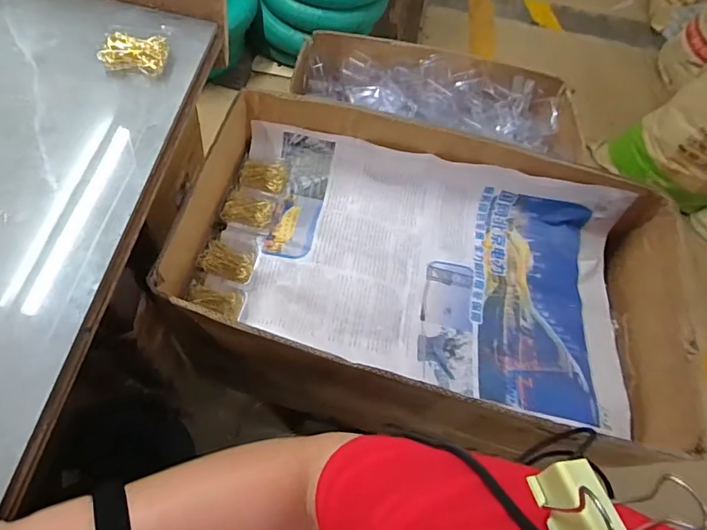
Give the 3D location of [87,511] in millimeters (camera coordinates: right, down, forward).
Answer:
(-177, 163, 292)

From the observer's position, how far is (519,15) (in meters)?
2.247

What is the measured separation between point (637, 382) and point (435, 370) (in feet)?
0.809

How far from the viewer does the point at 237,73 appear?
1.532 metres

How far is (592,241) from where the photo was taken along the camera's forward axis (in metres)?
0.724

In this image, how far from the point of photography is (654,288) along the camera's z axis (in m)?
0.662

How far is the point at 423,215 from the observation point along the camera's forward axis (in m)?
0.719

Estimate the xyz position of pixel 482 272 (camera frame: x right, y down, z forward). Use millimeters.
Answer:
(176, 8, 681)

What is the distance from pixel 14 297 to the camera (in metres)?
0.362

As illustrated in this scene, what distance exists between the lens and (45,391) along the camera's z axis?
339 millimetres

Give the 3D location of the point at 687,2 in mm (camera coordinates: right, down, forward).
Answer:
(1502, -1209, 2266)

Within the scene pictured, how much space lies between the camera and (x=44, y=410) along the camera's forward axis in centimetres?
33.6

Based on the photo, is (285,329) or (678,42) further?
(678,42)

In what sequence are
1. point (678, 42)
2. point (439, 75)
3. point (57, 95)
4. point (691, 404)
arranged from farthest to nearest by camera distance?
point (678, 42)
point (439, 75)
point (691, 404)
point (57, 95)

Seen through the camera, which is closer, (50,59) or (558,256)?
(50,59)

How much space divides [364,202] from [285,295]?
0.196m

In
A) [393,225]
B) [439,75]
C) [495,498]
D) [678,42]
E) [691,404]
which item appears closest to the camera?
[495,498]

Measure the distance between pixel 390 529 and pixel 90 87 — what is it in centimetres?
51.8

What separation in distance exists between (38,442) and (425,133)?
0.577m

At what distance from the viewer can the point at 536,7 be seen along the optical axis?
2257 millimetres

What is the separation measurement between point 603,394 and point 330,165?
1.560 feet

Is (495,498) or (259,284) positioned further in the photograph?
(259,284)

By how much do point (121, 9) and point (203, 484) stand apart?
1.867 feet
